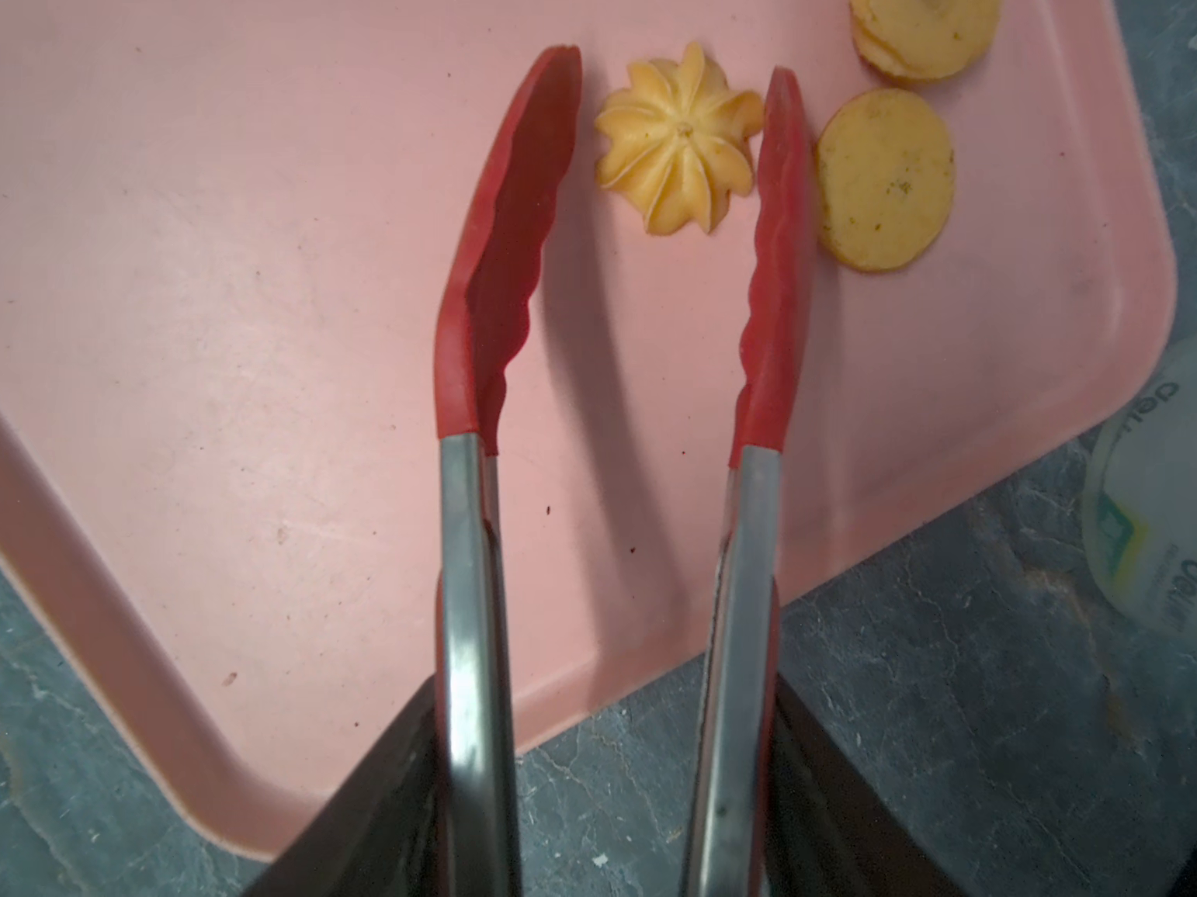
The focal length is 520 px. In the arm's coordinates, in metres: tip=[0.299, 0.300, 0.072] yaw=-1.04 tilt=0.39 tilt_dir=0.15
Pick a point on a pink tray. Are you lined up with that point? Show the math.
Pink tray: at (176, 157)
Spot straight below the gripper: (581, 583)
Offset right in the picture ≈ -0.097 m
Offset up in the picture ≈ 0.104 m
Picture right, in the arm's axes = (cos(yaw), sin(yaw)) = (cos(-1.04), sin(-1.04)) = (0.506, -0.862)
Picture up, in the arm's axes = (-sin(yaw), cos(yaw)) = (0.862, 0.506)
Move = offset right × picture right + offset up × picture up = -0.097 × (0.506, -0.862) + 0.104 × (0.862, 0.506) = (0.041, 0.136) m
New position = tip + move = (0.299, 0.300) + (0.041, 0.136) = (0.340, 0.436) m
Distance to move = √(0.041² + 0.136²) = 0.142 m
Lined up (within 0.02 m)? 0.142 ≥ 0.02, so no
